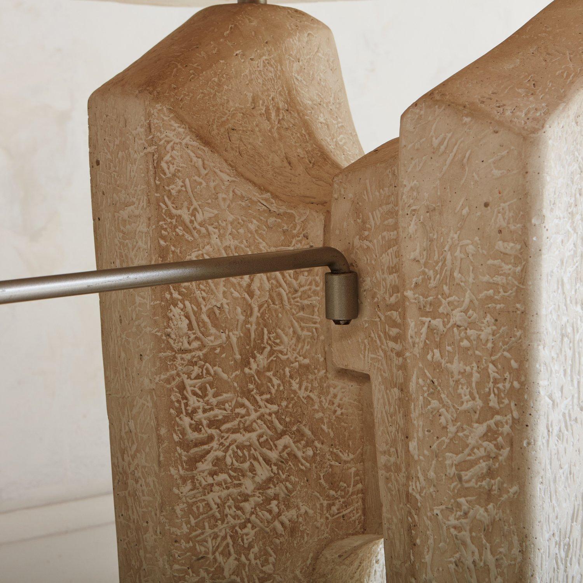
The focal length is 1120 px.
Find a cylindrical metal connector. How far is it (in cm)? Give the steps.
Location: (341, 297)
Edges: (341, 325), (342, 273)
Size in pixels = √((342 − 341)² + (325 − 273)²) = 52 px
True size ≈ 3.2 cm
Depth = focal length × true size / size in pixels = 1120 × 3.2 / 52 = 68.9 cm
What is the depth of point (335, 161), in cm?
78.9
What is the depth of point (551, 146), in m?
0.576
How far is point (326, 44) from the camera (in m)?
0.837
